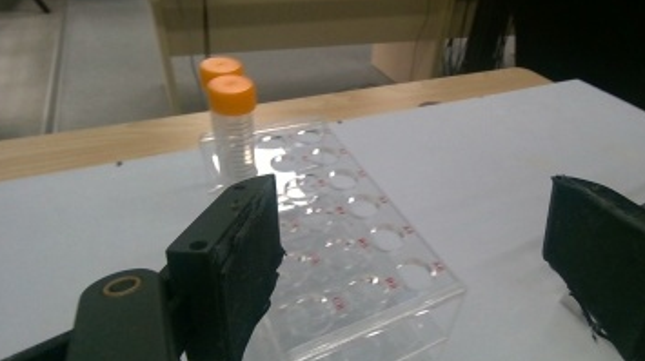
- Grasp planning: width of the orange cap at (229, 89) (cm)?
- It's about 2.1 centimeters across.
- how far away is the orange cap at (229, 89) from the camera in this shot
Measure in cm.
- About 17.5 centimeters from the camera.
